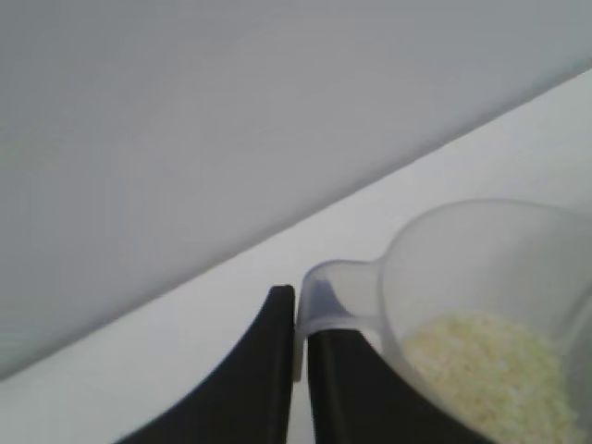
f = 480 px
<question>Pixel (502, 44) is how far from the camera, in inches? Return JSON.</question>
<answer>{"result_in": 15.4}</answer>
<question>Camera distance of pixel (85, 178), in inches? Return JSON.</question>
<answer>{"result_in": 11.0}</answer>
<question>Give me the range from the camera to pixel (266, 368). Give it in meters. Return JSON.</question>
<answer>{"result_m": 0.081}</answer>
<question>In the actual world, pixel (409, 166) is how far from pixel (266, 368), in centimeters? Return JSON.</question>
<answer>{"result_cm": 32.8}</answer>
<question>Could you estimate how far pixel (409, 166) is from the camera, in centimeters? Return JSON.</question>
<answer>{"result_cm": 38.9}</answer>
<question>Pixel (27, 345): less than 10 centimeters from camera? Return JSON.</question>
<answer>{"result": false}</answer>
